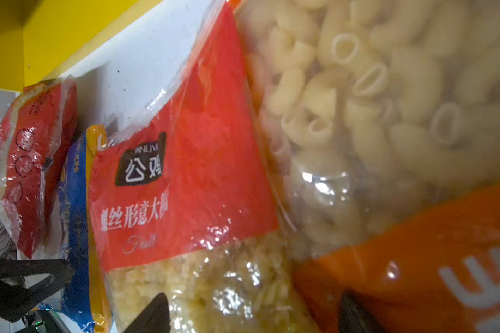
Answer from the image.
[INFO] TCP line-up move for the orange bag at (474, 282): Right: 2.2 inches and up: 1.4 inches.
